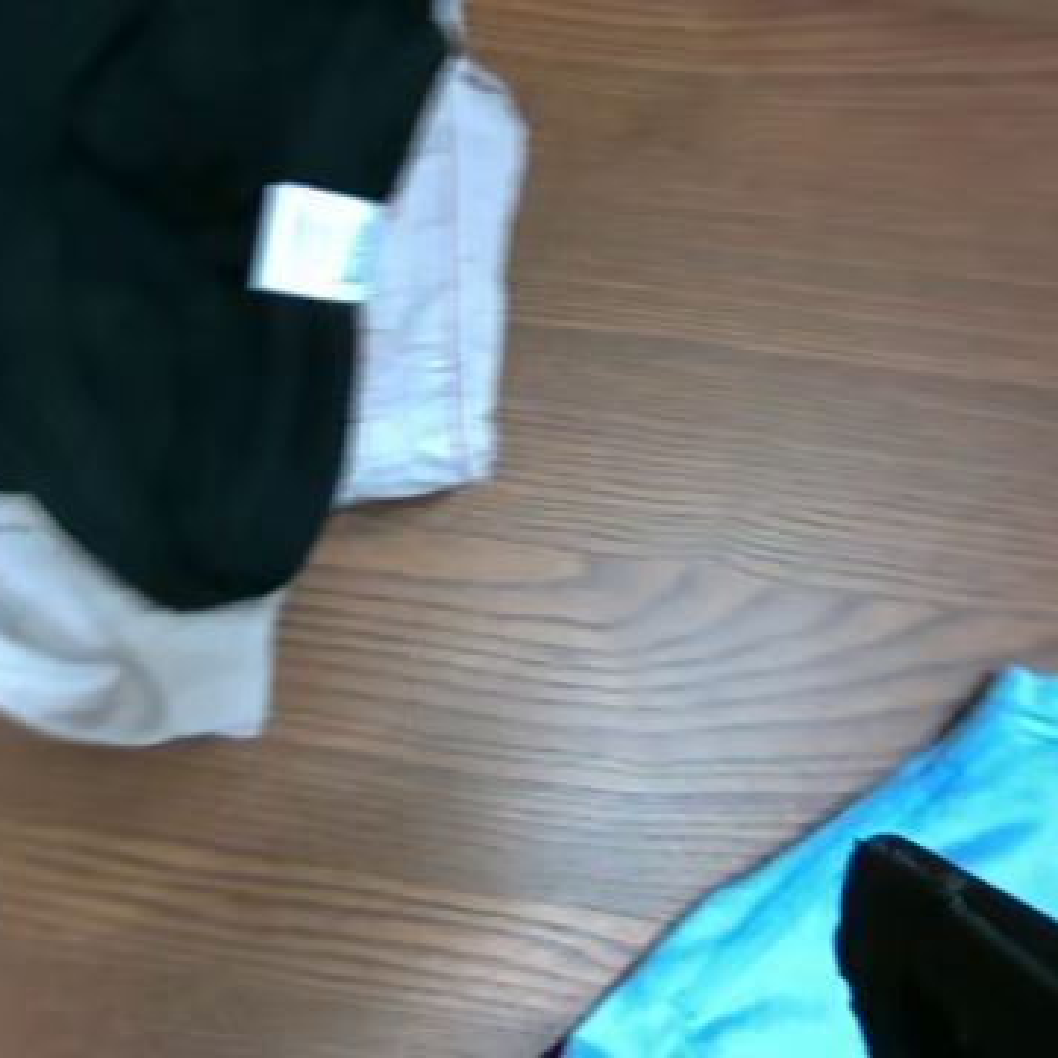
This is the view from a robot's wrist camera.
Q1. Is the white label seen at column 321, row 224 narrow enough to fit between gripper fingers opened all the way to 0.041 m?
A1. Yes.

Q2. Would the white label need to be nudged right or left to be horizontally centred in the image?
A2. Right.

